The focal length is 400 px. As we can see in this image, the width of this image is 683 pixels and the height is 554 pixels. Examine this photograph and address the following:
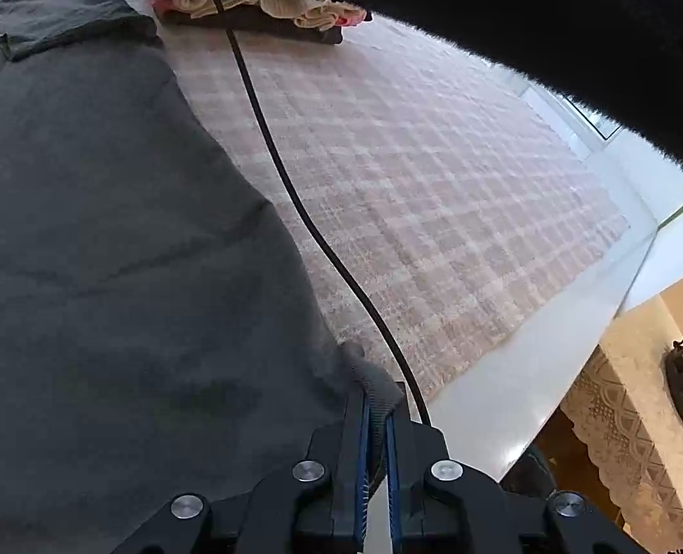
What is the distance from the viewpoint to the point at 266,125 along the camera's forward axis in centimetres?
27.2

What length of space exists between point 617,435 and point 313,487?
79.9 centimetres

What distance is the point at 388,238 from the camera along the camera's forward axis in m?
0.26

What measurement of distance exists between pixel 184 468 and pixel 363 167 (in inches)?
9.59

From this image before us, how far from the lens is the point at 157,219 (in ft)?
0.59

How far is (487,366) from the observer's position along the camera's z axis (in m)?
0.24

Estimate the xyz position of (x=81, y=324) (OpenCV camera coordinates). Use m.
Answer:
(-0.108, 0.018, 0.136)

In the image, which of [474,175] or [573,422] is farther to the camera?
[573,422]

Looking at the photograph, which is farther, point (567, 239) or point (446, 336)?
point (567, 239)

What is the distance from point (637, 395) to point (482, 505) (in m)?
0.76

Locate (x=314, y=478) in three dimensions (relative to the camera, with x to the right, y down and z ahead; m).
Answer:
(-0.006, 0.041, 0.073)

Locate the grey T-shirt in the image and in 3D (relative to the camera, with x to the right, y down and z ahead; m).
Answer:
(65, 264), at (-0.124, -0.006, 0.145)

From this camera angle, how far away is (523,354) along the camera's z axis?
257 mm

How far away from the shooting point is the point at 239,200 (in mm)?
210

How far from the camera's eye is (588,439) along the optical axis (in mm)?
635

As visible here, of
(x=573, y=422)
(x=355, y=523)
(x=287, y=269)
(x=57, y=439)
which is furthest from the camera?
(x=573, y=422)

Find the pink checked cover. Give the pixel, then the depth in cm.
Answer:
(418,187), 31.4 cm

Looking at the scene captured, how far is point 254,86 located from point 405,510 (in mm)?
320

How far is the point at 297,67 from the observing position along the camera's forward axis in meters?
0.35
